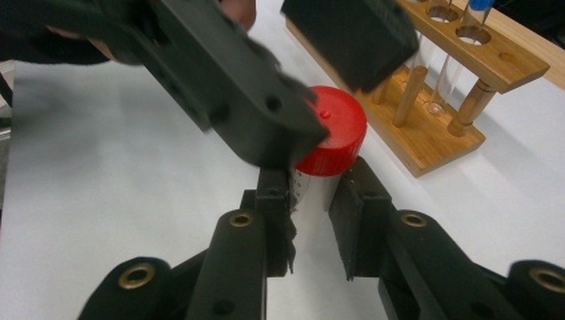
Is it more than 520 millimetres from the camera to the surface at (499, 231)? Return a boolean. Answer: false
Length of the straight line joining the surface at (421, 19) and the surface at (147, 234)? Give it in mm. Answer: approx. 254 millimetres
Which sits closer to the camera, the surface at (497, 127) or the surface at (147, 234), in this frame? Answer: the surface at (147, 234)
Is the surface at (161, 234) located more distant from the camera compared to the surface at (448, 284)? Return a boolean. Answer: true
The surface at (532, 176) is less than 340 millimetres from camera, true? Return a boolean. Answer: true
